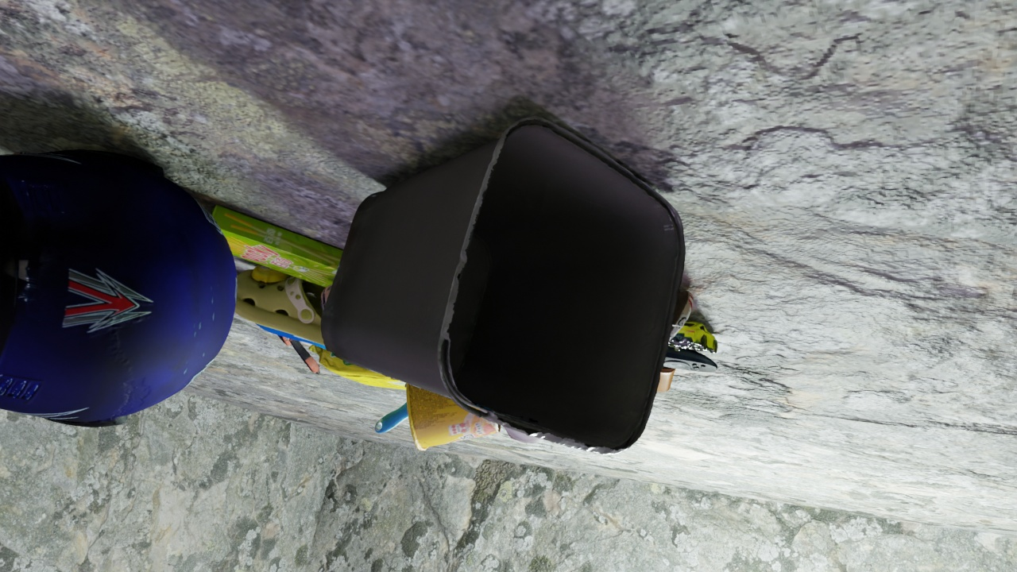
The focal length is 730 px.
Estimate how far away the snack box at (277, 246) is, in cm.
81.3
